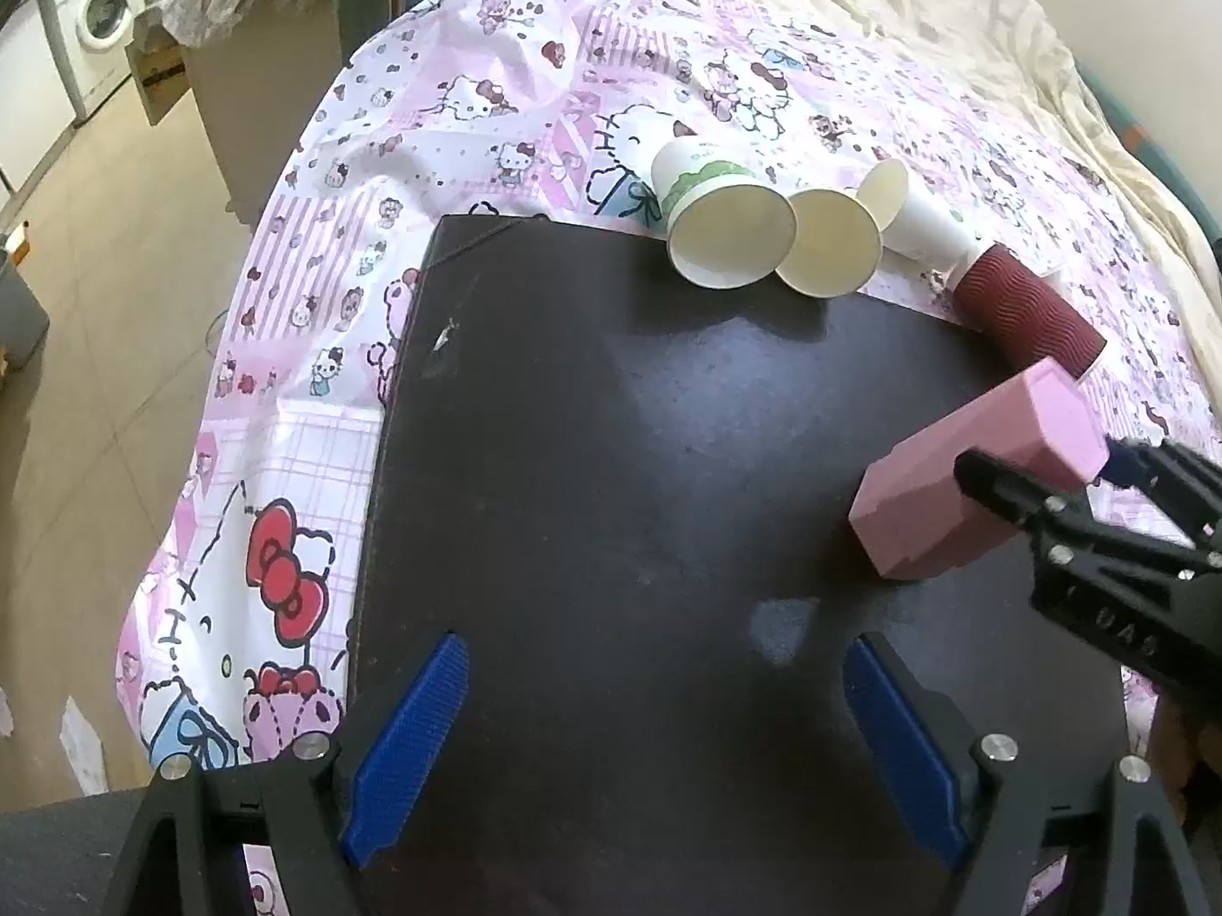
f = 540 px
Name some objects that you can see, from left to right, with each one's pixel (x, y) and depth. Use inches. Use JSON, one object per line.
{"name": "white paper cup", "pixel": [728, 228], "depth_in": 9.9}
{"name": "white paper cup", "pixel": [837, 246], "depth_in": 10.9}
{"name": "white paper cup", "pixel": [916, 224], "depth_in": 12.1}
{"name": "dark red paper cup", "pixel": [998, 295], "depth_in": 12.5}

